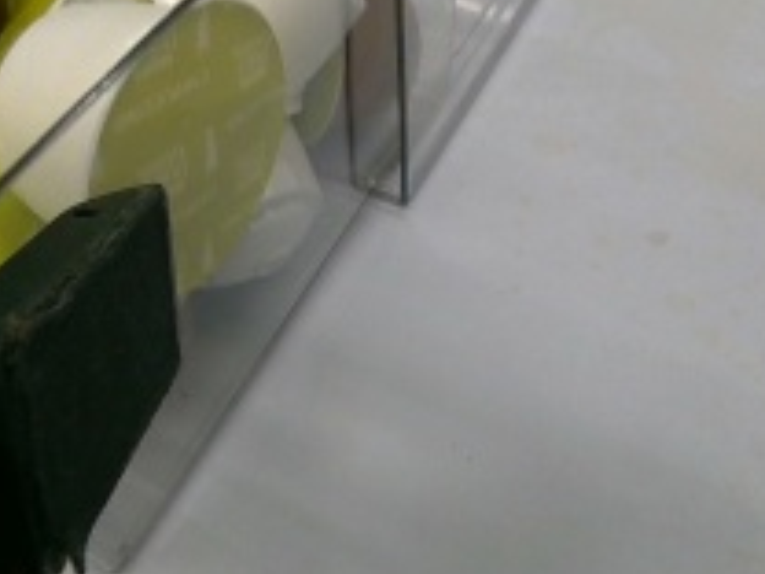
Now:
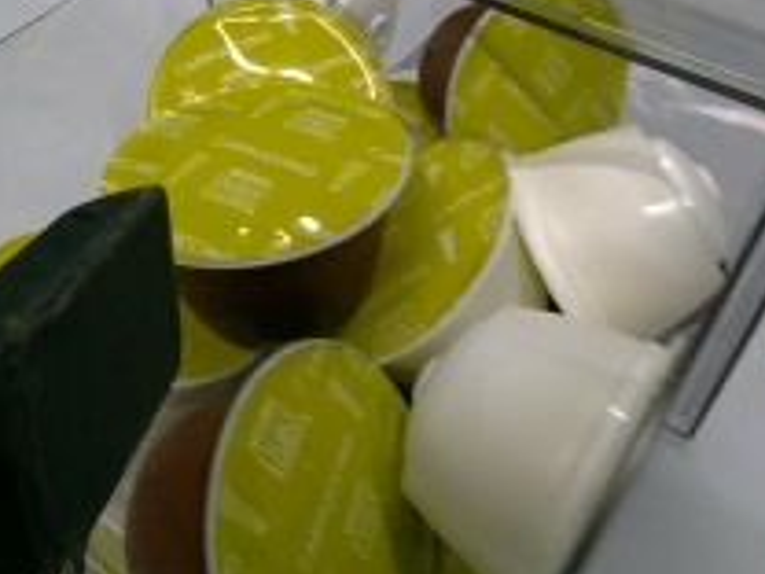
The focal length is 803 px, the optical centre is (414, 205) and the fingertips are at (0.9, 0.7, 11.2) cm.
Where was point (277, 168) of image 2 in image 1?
out of view
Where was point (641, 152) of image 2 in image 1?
out of view
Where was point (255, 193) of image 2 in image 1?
out of view
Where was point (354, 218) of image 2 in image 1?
out of view
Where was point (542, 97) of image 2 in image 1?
out of view
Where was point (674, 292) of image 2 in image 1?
[299, 11]
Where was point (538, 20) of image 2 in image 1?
out of view
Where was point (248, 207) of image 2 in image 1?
out of view
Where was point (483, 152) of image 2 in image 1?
out of view
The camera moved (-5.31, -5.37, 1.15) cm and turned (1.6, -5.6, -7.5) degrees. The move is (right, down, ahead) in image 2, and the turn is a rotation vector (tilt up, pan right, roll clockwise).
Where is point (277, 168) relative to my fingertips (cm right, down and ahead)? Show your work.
Match in image 1: out of view, so can't triangulate
Estimated depth ≈ 13.5 cm
Right of the camera = (x - centre x) · depth / focal length = (277 - 414) · 13.5 / 803 = -2.3 cm
Down from the camera = (y - centre y) · depth / focal length = (168 - 205) · 13.5 / 803 = -0.6 cm
Offset = (right, down, depth) - fingertips = (-2.3, -0.6, 13.5) - (0.9, 0.7, 11.2) = (-3.2, -1.3, 2.3) cm
Would closing now pinch that exact spot? no
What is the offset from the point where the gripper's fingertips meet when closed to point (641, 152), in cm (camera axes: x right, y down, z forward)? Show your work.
Match in image 1: out of view, so can't triangulate
Estimated depth ≈ 15.1 cm
Right of the camera = (x - centre x) · depth / focal length = (641 - 414) · 15.1 / 803 = 4.3 cm
Down from the camera = (y - centre y) · depth / focal length = (152 - 205) · 15.1 / 803 = -1.0 cm
Offset = (right, down, depth) - fingertips = (4.3, -1.0, 15.1) - (0.9, 0.7, 11.2) = (3.4, -1.7, 3.9) cm
Would closing now pinch that exact spot? no
